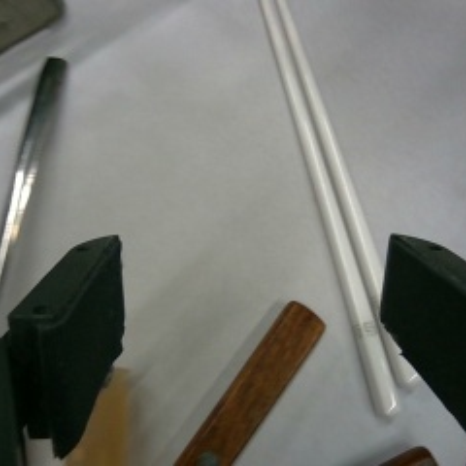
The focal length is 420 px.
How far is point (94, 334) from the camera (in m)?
0.079
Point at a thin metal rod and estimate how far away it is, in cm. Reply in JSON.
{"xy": [45, 98], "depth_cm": 17.8}
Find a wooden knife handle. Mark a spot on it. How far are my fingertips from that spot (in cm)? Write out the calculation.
Where the fingertips would meet: pixel (257, 261), depth ≈ 11.4 cm
Wooden knife handle: pixel (226, 432), depth ≈ 13.5 cm
Forward = object depth − fingertip depth = 13.5 − 11.4 = 2.1 cm
Right of the fingertips ≈ -0.8 cm
Down from the fingertips ≈ 5.7 cm
Distance = √(forward² + right² + down²) = √(2.1² + (-0.8)² + 5.7²) = 6.1 cm
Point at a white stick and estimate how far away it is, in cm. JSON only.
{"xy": [366, 329], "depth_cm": 16.3}
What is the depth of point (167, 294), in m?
0.158
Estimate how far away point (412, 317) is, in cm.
8.9
